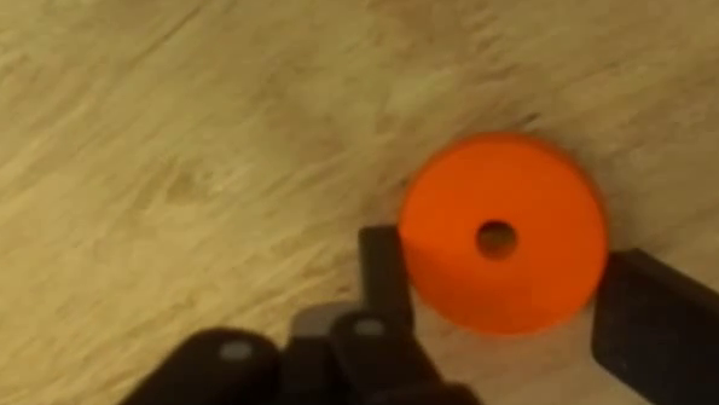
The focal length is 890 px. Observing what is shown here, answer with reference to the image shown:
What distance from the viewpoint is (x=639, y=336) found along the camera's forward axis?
149 millimetres

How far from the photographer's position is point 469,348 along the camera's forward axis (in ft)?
0.574

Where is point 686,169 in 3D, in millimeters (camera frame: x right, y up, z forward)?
(60, 6, 165)

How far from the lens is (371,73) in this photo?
16.4 centimetres

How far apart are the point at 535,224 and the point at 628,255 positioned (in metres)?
0.017

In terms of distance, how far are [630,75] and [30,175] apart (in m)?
0.115

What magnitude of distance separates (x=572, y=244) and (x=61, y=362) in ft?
0.341

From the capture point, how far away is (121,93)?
167 millimetres

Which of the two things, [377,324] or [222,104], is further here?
[222,104]

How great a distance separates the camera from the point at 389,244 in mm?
155

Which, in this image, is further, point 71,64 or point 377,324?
point 71,64

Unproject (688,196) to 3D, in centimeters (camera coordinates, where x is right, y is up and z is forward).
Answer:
(6.1, 0.1, 16.6)

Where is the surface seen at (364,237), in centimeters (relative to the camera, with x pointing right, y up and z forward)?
(0.1, -0.6, 15.8)

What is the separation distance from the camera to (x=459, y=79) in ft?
0.536

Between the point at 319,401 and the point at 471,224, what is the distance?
0.178 feet

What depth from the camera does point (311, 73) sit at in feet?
0.540

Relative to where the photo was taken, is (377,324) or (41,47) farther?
(41,47)

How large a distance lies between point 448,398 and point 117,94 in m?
0.097

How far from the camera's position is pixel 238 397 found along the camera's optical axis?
4.29 inches

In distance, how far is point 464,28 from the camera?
162 millimetres

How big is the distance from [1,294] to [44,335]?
0.039 ft
